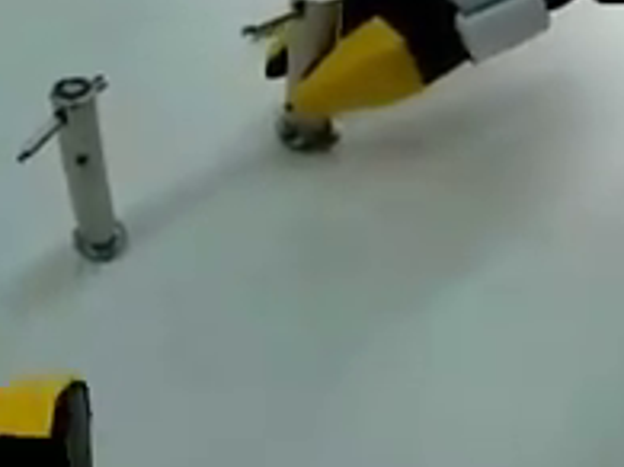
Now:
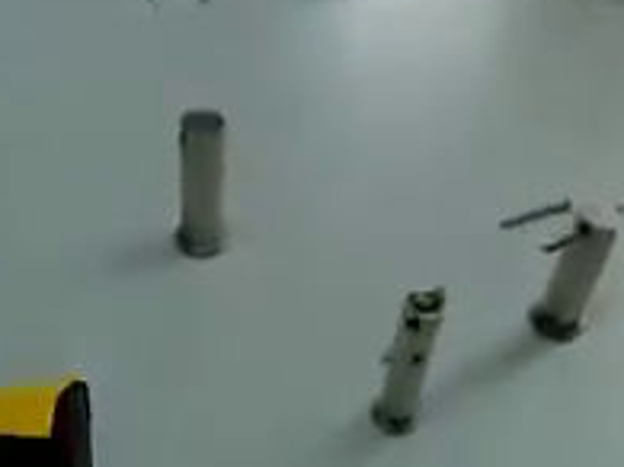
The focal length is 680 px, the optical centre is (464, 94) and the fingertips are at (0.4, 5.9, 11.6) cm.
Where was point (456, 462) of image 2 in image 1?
[171, 283]
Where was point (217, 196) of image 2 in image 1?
out of view
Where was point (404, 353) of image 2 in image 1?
[68, 154]
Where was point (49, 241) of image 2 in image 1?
out of view
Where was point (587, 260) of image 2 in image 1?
[308, 43]
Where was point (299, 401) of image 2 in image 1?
[6, 239]
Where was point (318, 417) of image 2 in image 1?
[20, 252]
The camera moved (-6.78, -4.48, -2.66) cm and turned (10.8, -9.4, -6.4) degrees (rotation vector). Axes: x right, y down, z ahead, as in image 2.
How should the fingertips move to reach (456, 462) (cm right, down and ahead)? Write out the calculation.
Match in image 1: (171, 283)
Lens distortion: too large to triangulate
Depth: about 22.1 cm
Right of the camera: about -0.3 cm
Down from the camera: about 13.4 cm
From the fingertips = (right, down, depth) - fingertips = (-0.3, 13.4, 22.1) - (0.4, 5.9, 11.6) = (-0.7, 7.5, 10.5) cm
Would the fingertips close on that exact spot? no
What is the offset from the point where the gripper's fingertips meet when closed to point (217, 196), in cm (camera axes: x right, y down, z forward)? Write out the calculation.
Match in image 1: out of view, so can't triangulate
Depth: about 27.4 cm
Right of the camera: about -10.6 cm
Down from the camera: about 4.3 cm
From the fingertips = (right, down, depth) - fingertips = (-10.6, 4.3, 27.4) - (0.4, 5.9, 11.6) = (-11.0, -1.6, 15.8) cm
Would the fingertips close on that exact spot? no
